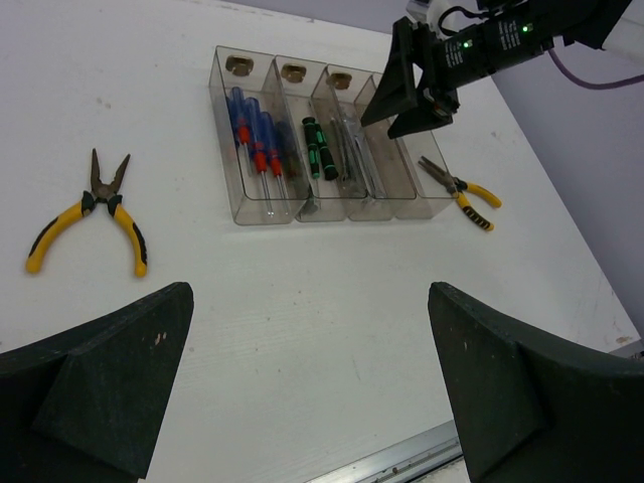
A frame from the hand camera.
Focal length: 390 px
Is the spot at x=455, y=382 nearer to the point the photo was taken from than the spot at x=236, y=360? Format: JSON
Answer:
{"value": true}
nearer the camera? the spot at x=308, y=332 or the spot at x=311, y=117
Format: JSON
Answer:
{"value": "spot at x=308, y=332"}
Which has the lower depth value, the spot at x=201, y=236 or the spot at x=540, y=399? Format: JSON
Answer:
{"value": "spot at x=540, y=399"}
How much distance separates the camera from the spot at x=142, y=54, in millimeters? Format: JSON
Answer:
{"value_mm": 510}
Not the pixel distance, the real one: how far is the spot at x=308, y=332 from the spot at x=201, y=236, in millimeters? Format: JSON
Answer:
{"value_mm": 157}
Calculate the distance from the spot at x=540, y=399 to the spot at x=455, y=382. Answer in millimeters. Format: JSON
Answer:
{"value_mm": 49}
